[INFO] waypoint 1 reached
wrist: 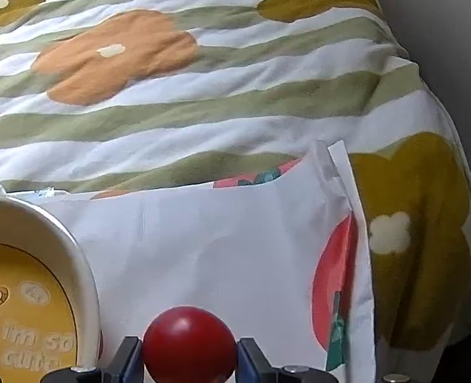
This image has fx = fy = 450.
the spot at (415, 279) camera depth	45.1 cm
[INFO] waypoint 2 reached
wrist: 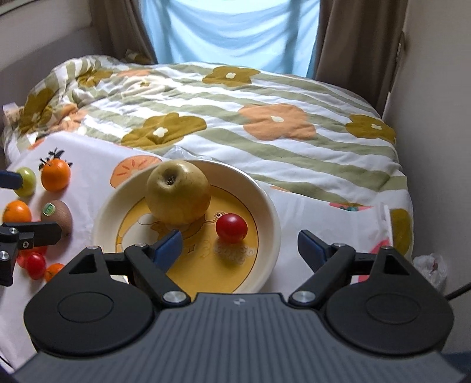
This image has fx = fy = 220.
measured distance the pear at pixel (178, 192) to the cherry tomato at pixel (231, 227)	6.3 cm
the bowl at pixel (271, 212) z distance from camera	22.3 cm
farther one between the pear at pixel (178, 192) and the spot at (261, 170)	The spot at (261, 170)
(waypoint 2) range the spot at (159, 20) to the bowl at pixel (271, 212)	172.0 cm
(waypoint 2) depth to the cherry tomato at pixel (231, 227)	21.5 cm
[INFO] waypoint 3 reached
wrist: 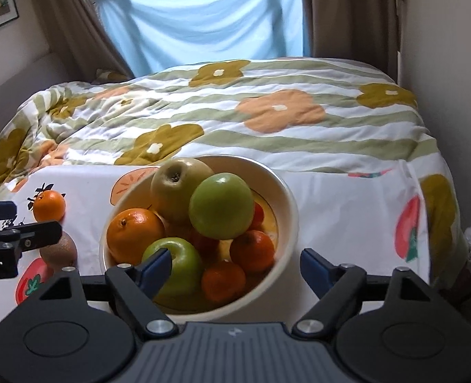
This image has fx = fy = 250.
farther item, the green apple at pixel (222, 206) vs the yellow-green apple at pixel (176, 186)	The yellow-green apple
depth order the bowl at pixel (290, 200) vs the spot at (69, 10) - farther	The spot at (69, 10)
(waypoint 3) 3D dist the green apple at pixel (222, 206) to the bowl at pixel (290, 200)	7.4 cm
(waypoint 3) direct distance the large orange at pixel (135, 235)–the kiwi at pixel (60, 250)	12.1 cm
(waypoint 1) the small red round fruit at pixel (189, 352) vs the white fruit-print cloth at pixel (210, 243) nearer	The small red round fruit
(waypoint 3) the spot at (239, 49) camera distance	136.5 cm
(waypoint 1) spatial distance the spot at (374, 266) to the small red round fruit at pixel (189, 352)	35.4 cm
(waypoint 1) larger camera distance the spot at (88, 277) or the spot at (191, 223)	The spot at (191, 223)
